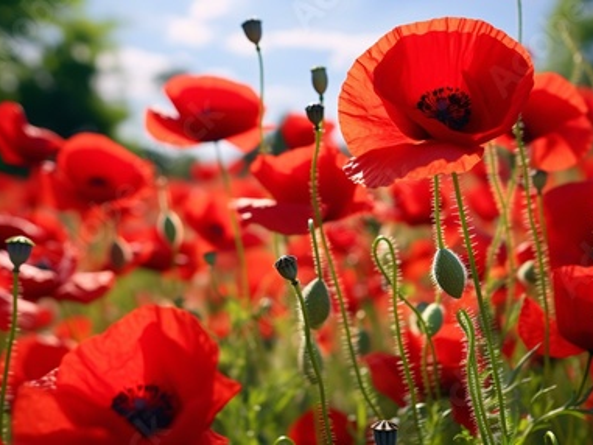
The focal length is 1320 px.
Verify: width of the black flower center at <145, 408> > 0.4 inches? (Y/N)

Y

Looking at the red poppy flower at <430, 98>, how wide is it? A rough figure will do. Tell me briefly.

3 inches, roughly.

